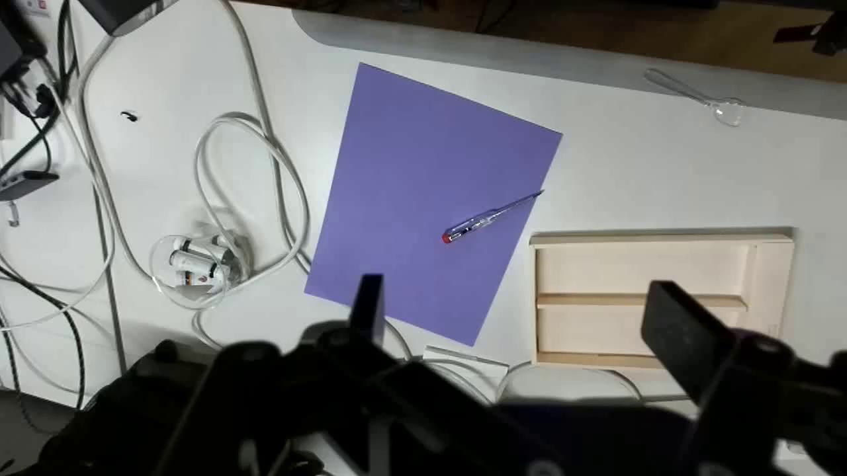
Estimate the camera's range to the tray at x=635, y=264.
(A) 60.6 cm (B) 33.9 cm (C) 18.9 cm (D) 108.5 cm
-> (A) 60.6 cm
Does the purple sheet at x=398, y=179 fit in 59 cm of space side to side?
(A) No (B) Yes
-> (B) Yes
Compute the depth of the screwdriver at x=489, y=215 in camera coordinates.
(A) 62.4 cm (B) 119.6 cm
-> (A) 62.4 cm
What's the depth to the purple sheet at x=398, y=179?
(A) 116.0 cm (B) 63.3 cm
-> (B) 63.3 cm
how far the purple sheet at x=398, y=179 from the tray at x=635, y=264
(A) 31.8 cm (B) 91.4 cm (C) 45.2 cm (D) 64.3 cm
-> (A) 31.8 cm
